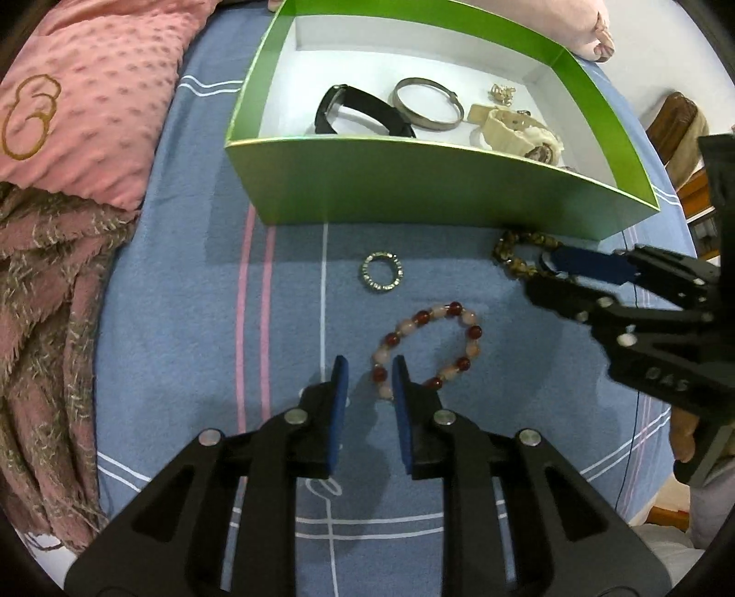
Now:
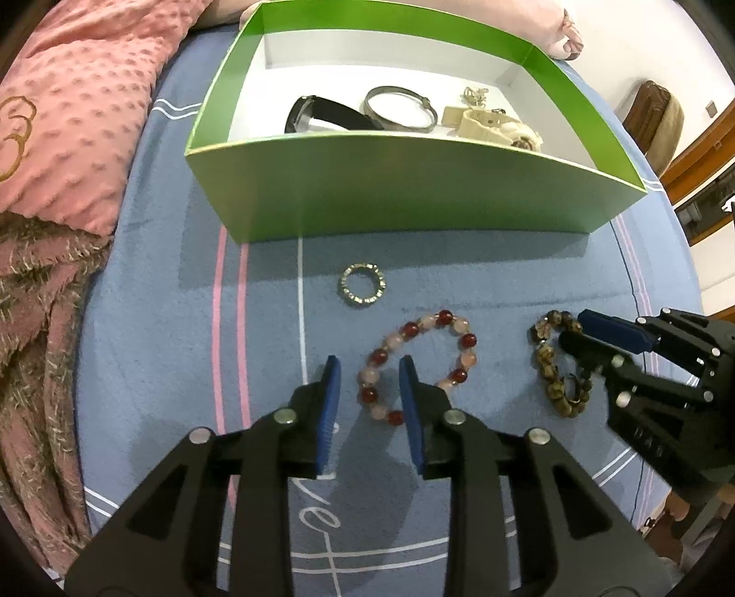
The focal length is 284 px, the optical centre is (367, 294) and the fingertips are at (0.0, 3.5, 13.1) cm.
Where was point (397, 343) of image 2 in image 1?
[410, 328]
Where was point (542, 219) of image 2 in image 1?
[554, 224]
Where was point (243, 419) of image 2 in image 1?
[262, 391]
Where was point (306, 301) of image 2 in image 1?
[328, 284]
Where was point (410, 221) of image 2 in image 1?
[430, 219]
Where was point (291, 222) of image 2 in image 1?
[318, 209]
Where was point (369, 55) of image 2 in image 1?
[399, 43]
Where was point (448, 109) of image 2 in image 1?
[475, 106]
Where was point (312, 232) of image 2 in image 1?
[337, 219]
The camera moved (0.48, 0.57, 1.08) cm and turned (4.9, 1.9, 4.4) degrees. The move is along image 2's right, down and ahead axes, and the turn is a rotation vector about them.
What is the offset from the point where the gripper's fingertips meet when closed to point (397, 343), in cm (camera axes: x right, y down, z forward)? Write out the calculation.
Match in image 1: (410, 328)
Lens distortion: small
With the camera's turn undone = (410, 328) rotated by (-4.9, -1.9, -4.4) degrees = (404, 350)
Shift in x = 404 - 397 = 7 px, too small to triangulate
Estimated depth ≈ 13.6 cm
Right of the camera = (x - centre x) * depth / focal length = (397 - 367) * 13.6 / 284 = 1.4 cm
Down from the camera = (y - centre y) * depth / focal length = (343 - 294) * 13.6 / 284 = 2.3 cm
Offset = (right, down, depth) - fingertips = (1.4, 2.3, 13.6) - (0.0, 3.5, 13.1) = (1.4, -1.2, 0.5) cm
Between the fingers? maybe
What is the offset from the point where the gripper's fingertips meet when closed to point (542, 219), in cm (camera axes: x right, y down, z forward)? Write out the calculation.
Match in image 1: (554, 224)
Lens distortion: too large to triangulate
Estimated depth ≈ 15.7 cm
Right of the camera ≈ 11.6 cm
Down from the camera ≈ -4.9 cm
Offset = (right, down, depth) - fingertips = (11.6, -4.9, 15.7) - (0.0, 3.5, 13.1) = (11.6, -8.4, 2.6) cm
Between the fingers? no
